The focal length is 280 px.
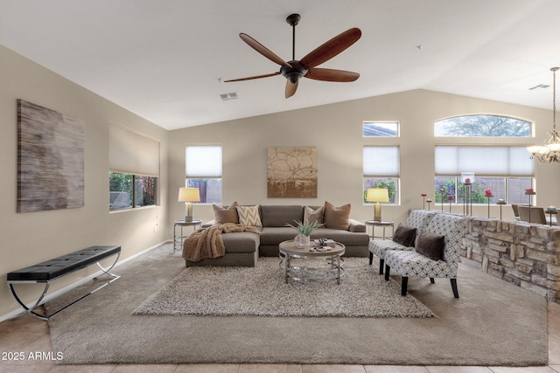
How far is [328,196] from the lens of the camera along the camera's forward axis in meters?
6.17

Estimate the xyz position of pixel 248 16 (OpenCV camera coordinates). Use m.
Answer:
(-0.31, -1.66, 2.72)

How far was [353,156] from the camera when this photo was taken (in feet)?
20.3

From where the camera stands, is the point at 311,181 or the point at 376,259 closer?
the point at 376,259

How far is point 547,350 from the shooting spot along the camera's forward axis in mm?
2076

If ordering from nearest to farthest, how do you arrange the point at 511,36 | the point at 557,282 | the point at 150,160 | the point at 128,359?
the point at 128,359, the point at 557,282, the point at 511,36, the point at 150,160

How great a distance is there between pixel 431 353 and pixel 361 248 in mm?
2689

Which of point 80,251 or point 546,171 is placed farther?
point 546,171

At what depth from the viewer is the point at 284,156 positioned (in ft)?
20.1

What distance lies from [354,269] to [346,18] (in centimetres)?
320

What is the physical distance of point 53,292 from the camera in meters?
3.09

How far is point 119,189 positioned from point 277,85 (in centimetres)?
313

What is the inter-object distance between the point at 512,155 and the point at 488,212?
5.29ft

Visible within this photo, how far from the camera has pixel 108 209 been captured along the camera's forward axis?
415 cm

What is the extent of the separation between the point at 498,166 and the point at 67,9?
7.67 meters

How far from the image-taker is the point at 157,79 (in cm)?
375

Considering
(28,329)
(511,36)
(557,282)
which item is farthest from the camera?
(511,36)

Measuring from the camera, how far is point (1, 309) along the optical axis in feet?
8.29

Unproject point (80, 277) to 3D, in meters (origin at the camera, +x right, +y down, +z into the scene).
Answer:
(-2.51, 1.15, 3.52)

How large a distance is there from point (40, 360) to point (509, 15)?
5.73m

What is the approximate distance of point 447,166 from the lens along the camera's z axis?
20.3ft

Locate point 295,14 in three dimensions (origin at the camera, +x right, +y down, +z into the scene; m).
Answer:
(0.15, -1.72, 2.79)

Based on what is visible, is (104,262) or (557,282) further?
(104,262)
